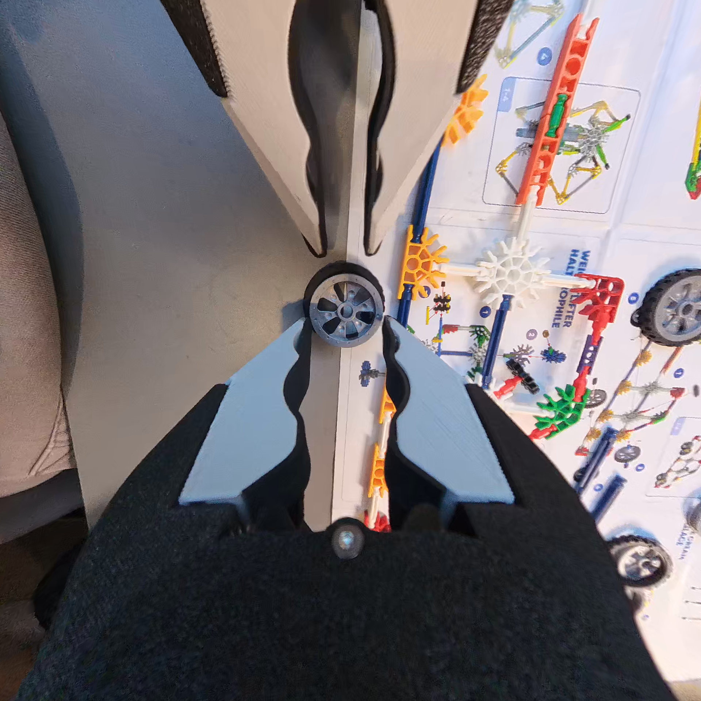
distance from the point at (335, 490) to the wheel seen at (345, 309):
5 inches.
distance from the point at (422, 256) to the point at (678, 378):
7 inches.
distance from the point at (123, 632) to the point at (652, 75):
10 inches.
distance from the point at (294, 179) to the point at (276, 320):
3 inches.
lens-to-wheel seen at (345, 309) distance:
6 inches.
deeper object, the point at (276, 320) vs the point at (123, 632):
The point at (276, 320).
